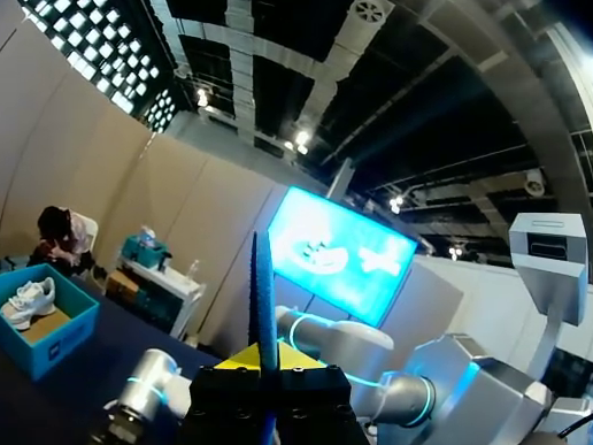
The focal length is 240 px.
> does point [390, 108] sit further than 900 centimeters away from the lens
No
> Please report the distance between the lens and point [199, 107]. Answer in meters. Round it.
7.96 meters
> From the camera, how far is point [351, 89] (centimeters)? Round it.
498 centimeters
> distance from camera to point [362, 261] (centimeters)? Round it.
161 centimeters
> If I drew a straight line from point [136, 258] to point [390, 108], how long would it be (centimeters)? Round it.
566 centimeters
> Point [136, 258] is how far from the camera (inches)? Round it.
64 inches
